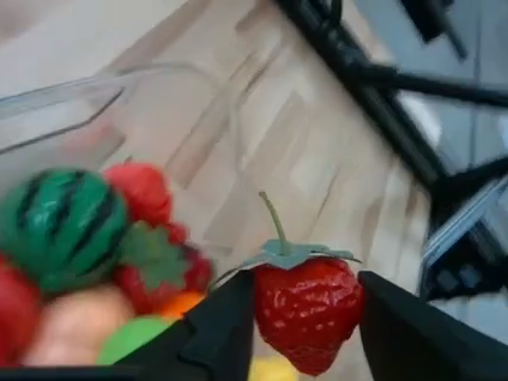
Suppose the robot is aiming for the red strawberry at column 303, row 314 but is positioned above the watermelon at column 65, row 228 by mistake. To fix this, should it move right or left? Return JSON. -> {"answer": "right"}
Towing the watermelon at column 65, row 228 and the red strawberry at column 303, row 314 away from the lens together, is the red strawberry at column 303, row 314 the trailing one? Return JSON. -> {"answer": "yes"}
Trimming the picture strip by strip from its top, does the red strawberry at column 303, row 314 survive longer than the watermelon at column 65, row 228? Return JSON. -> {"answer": "yes"}
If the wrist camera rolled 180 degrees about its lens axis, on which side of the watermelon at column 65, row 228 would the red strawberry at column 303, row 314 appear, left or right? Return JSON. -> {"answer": "left"}
